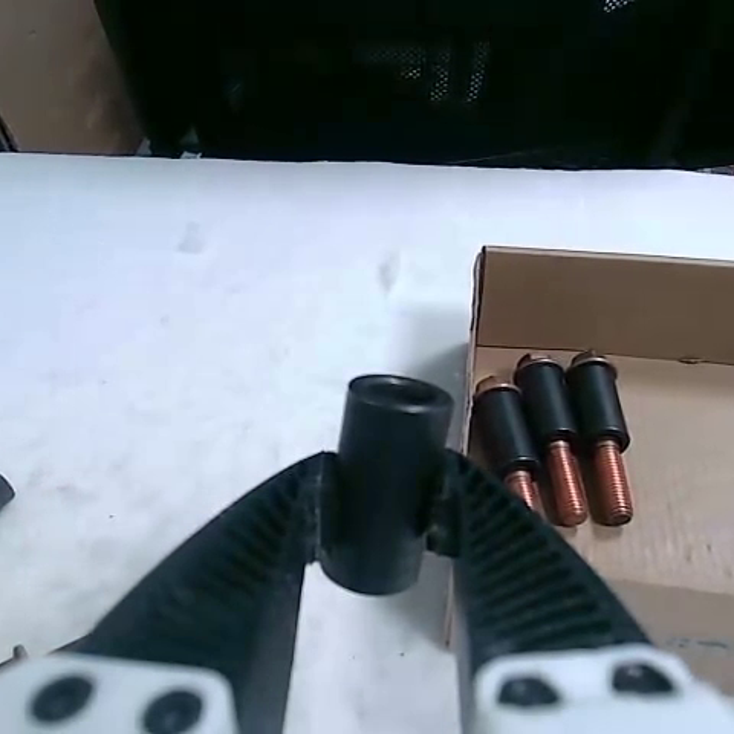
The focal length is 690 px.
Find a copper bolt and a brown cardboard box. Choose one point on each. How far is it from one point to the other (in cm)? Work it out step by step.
Copper bolt: at (607, 457), depth ≈ 23.9 cm
Brown cardboard box: at (40, 60), depth ≈ 98.3 cm
Gap in the image plane ≈ 75.7 cm
Depth gap = 98.3 - 23.9 = 74.4 cm
Straight-line distance = √(gap in the image plane² + depth gap²) = √(75.7² + 74.4²) = 106.1 cm
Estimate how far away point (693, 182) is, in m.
0.417
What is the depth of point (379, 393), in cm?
12.8
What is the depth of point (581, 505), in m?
0.227
